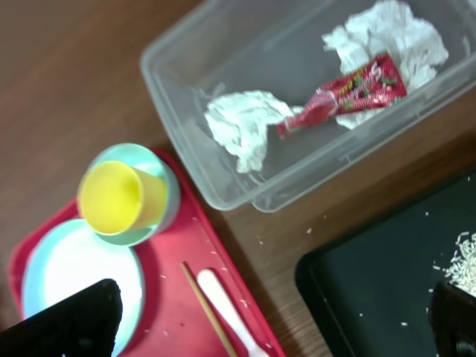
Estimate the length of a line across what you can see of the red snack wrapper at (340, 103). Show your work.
Real size ≈ 13.2 cm
Edge pixels: (281, 135), (398, 72)
Apparent size = √((398 - 281)² + (135 - 72)²) = 133 px
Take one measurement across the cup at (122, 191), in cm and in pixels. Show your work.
Real size ≈ 7.3 cm
Edge pixels: (122, 163), (122, 232)
Apparent size = 232 - 163 = 69 px
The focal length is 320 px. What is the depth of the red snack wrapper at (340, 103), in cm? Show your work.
Depth = focal length · real size / apparent size = 320 · 13.2 / 133 = 31.8 cm
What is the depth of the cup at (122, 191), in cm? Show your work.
Depth = focal length · real size / apparent size = 320 · 7.3 / 69 = 33.9 cm
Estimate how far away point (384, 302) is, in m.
0.32
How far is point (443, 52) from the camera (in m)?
0.32
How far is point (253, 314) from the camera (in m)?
0.35
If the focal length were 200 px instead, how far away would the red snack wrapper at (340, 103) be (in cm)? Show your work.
Depth = focal length · real size / apparent size = 200 · 13.2 / 133 = 19.8 cm
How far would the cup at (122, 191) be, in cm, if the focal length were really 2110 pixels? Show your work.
Depth = focal length · real size / apparent size = 2110 · 7.3 / 69 = 223.2 cm
